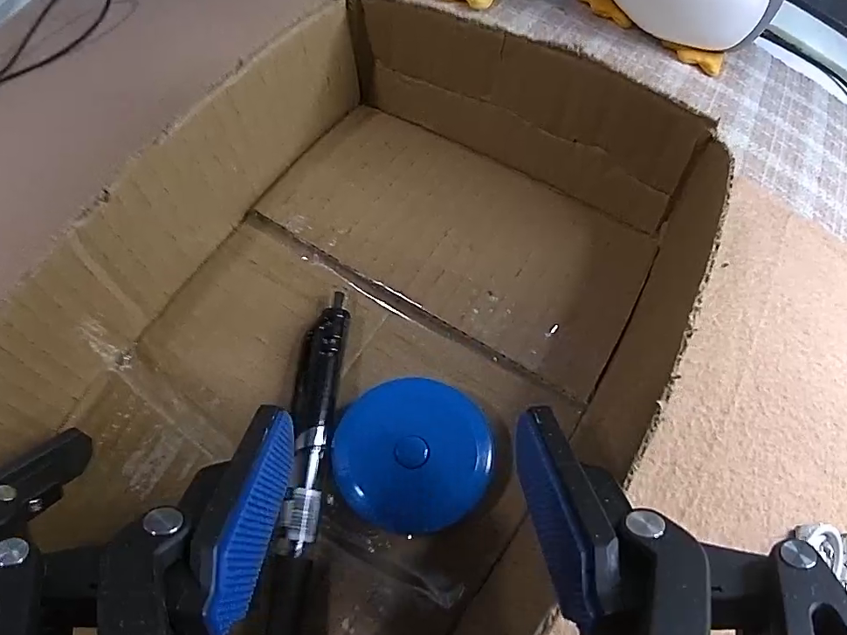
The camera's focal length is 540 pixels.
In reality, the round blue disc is 5 centimetres wide.
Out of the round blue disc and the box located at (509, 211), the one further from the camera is the box.
